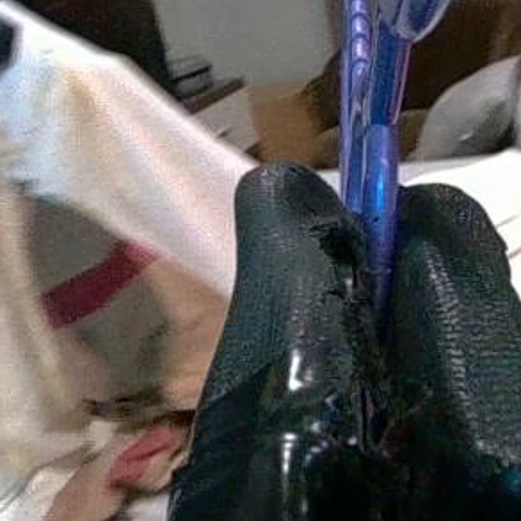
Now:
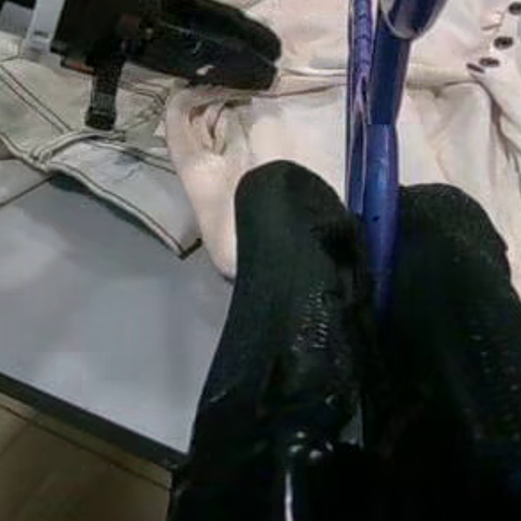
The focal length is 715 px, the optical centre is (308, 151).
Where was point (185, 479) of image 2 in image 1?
on the gripper
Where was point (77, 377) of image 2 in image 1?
out of view
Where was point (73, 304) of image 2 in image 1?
out of view
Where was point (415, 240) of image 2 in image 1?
on the gripper
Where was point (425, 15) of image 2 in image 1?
on the gripper
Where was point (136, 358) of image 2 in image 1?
out of view
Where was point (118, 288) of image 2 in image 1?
out of view
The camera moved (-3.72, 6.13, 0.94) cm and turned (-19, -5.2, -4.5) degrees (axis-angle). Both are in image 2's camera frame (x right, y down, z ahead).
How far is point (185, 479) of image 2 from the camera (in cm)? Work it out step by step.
Same point in image 1: it moves with the camera, so can't triangulate
Depth ≈ 6.2 cm
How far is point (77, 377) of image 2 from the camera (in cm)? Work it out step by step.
Same point in image 1: out of view, so can't triangulate
Depth ≈ 27.8 cm
